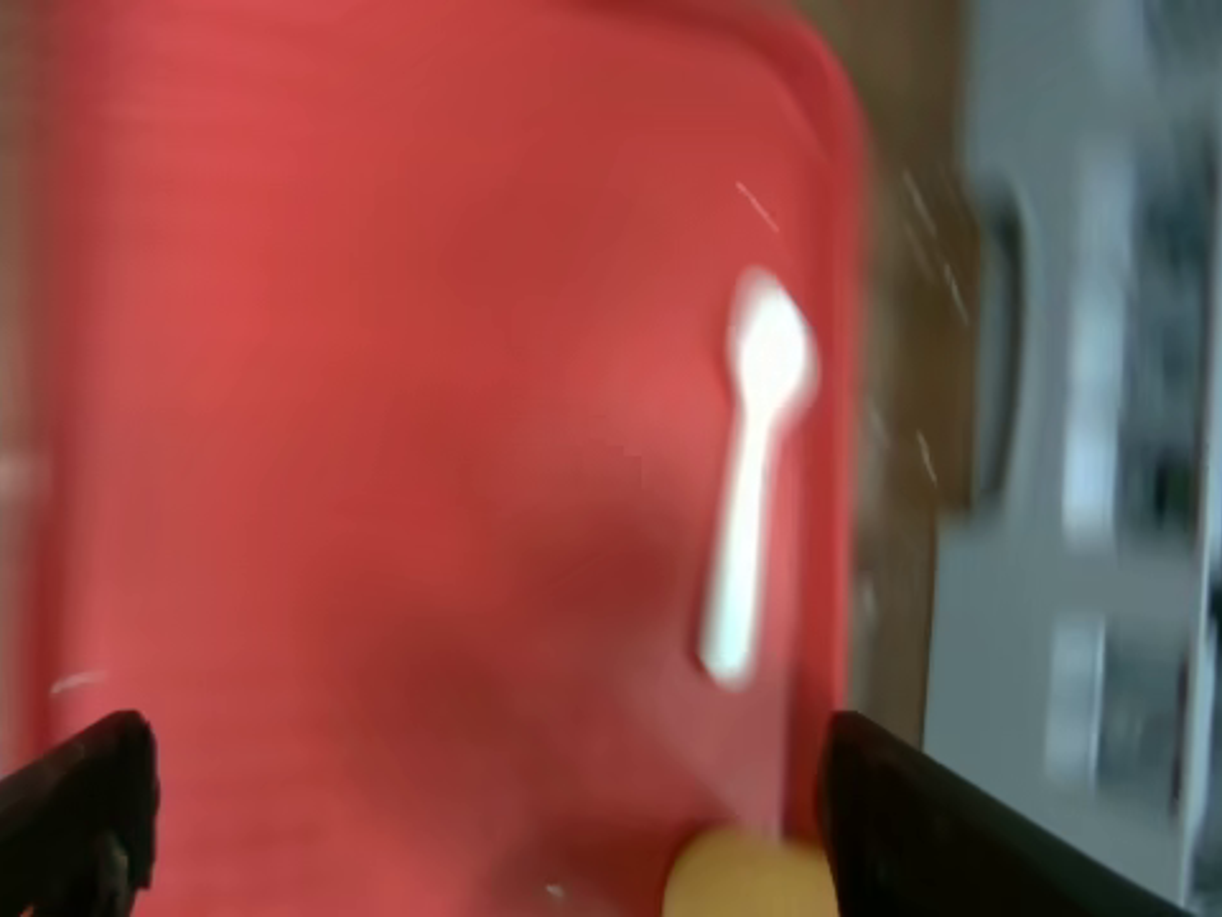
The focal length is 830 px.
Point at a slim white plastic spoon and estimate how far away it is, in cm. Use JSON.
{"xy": [772, 357], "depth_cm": 33.0}
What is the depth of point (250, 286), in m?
0.258
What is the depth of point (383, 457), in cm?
27.5
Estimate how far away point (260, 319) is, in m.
0.260
